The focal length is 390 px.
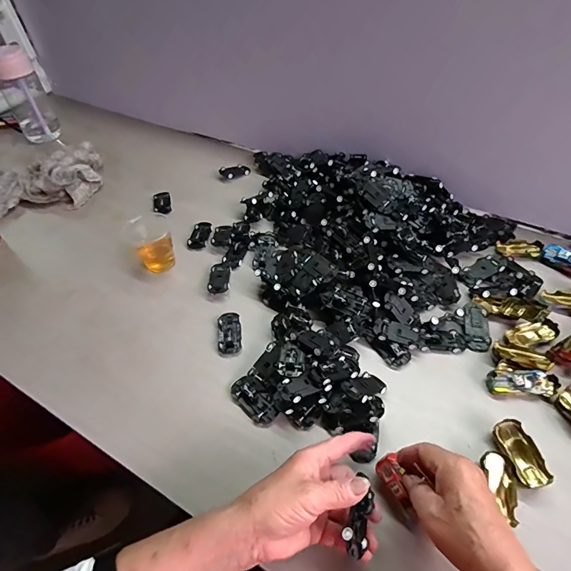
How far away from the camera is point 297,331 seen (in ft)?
1.59

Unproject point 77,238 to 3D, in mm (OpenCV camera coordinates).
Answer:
(-355, -80, 663)

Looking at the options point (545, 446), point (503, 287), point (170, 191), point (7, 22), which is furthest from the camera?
point (7, 22)

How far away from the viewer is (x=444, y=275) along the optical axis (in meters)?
0.55

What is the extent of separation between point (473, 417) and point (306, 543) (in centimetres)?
23.1

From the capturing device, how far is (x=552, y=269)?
0.57 meters

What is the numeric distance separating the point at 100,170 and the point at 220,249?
0.35 meters

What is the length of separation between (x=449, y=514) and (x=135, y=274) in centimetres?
50.8

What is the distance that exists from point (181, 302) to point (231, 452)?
230mm

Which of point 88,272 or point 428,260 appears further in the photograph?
point 88,272

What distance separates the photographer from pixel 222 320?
528 mm

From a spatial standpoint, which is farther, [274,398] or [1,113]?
[1,113]

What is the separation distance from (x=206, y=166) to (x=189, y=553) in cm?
65.3

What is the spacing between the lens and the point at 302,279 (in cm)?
53.2

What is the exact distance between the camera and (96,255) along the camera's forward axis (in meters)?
0.63

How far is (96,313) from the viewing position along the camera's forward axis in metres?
0.56

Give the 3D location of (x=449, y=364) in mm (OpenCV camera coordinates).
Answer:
(203, 97, 479)

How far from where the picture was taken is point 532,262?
0.58 metres

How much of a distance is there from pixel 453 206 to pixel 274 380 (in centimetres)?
41.2

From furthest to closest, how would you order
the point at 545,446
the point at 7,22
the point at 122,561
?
the point at 7,22, the point at 545,446, the point at 122,561

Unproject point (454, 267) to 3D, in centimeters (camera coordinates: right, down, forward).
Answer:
(23.7, -2.5, 54.4)

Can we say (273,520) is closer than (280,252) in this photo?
Yes

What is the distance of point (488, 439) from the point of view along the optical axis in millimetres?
417
